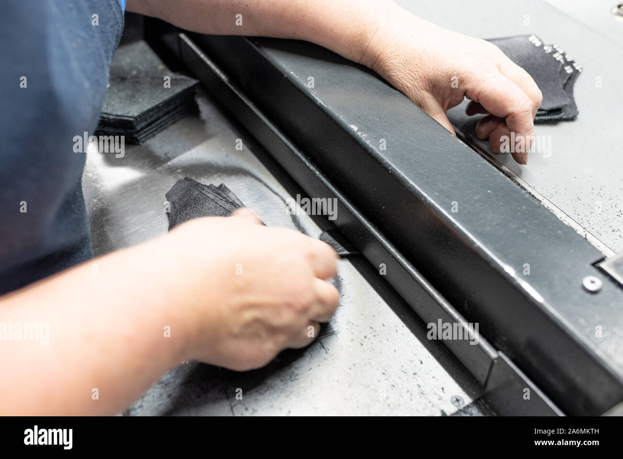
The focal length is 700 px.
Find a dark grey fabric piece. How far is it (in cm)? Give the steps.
Position in the image: (546, 74)
Endpoints: (519, 36), (575, 116)
Span in the image = √((575 − 519)² + (116 − 36)²) = 98 px
Actual span ≈ 6.5 cm
Depth = focal length × actual span / span in the image = 700 × 6.5 / 98 = 46.4 cm
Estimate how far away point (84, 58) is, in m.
0.302
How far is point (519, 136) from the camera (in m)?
0.399
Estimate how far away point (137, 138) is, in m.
0.436
